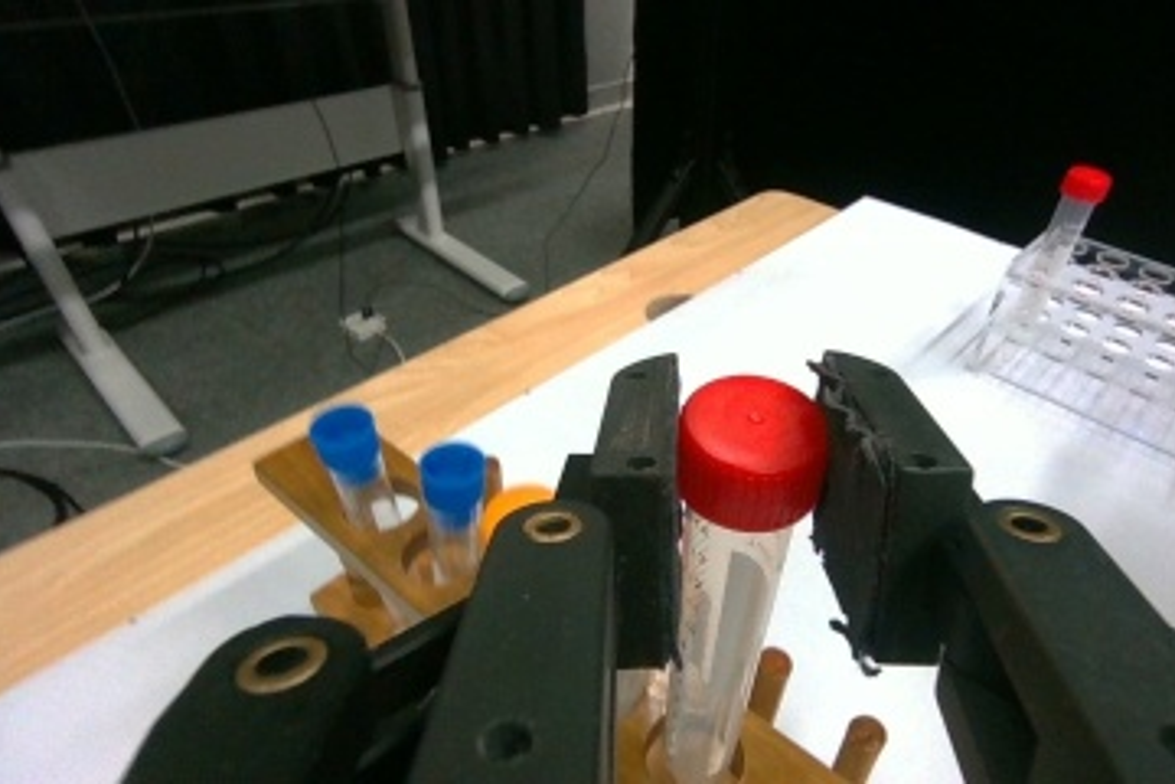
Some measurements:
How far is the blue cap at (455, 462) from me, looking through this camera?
18.1 centimeters
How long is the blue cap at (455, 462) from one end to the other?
2.2 centimeters
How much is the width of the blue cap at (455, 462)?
1.4 centimeters
